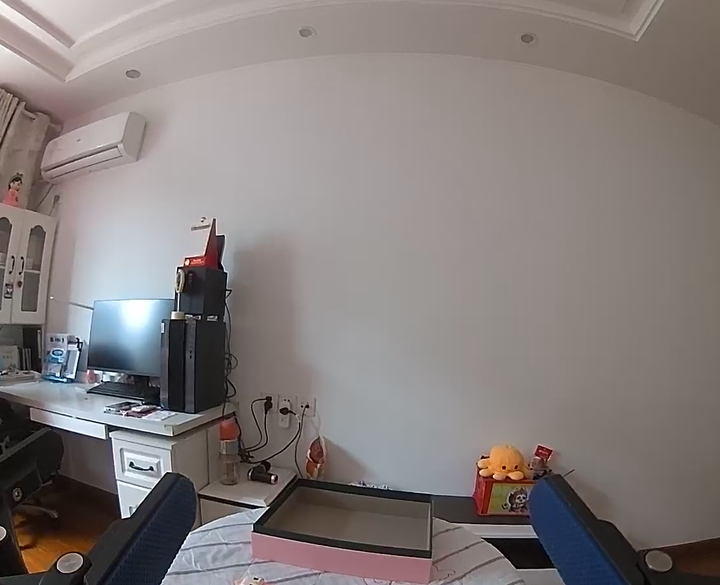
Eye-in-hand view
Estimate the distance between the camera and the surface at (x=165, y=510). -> 0.08 m
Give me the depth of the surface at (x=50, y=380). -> 1.80 m
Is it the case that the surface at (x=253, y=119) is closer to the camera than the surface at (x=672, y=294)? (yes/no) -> no
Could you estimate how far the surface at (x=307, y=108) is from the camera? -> 1.91 m
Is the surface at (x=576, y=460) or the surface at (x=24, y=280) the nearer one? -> the surface at (x=576, y=460)
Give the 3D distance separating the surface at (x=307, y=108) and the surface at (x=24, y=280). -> 1.94 m
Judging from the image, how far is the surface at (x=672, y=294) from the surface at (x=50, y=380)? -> 3.43 m
